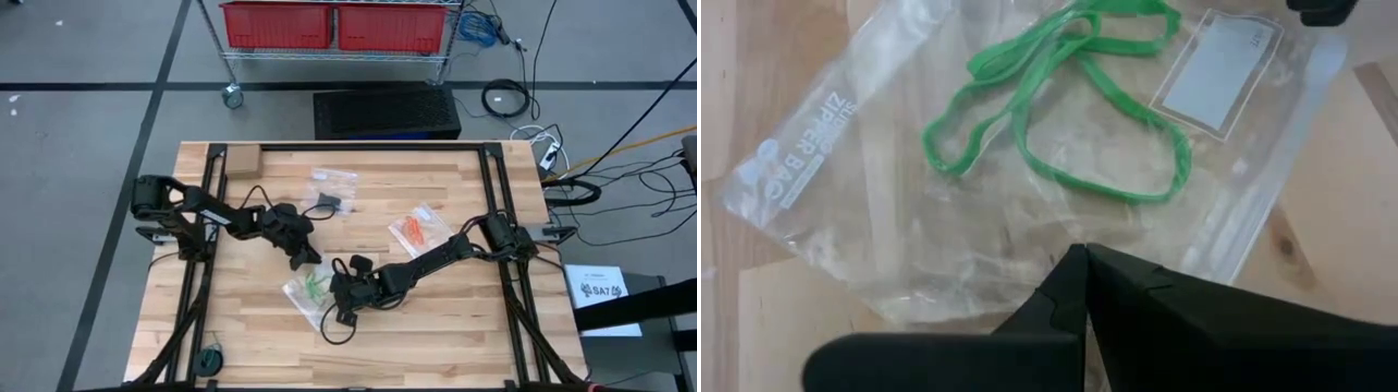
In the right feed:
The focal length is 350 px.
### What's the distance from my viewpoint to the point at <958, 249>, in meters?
~0.120 m

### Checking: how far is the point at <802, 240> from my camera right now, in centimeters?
~12.0 cm

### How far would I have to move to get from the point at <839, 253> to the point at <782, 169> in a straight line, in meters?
~0.038 m

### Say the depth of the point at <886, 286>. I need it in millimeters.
~118 mm

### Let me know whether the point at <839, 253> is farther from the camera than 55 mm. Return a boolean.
true

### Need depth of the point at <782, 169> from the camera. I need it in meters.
~0.125 m

